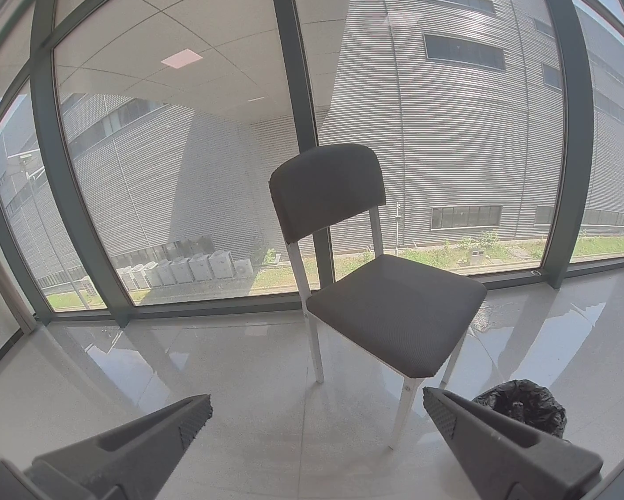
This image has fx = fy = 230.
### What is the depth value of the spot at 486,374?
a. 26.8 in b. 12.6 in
a

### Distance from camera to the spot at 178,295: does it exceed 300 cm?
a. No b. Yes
a

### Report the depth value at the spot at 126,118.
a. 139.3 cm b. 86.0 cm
b

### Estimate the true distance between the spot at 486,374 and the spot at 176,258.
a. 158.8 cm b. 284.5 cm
a

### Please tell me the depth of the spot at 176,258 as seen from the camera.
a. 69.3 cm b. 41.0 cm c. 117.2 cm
c

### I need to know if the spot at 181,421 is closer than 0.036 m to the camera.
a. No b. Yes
a

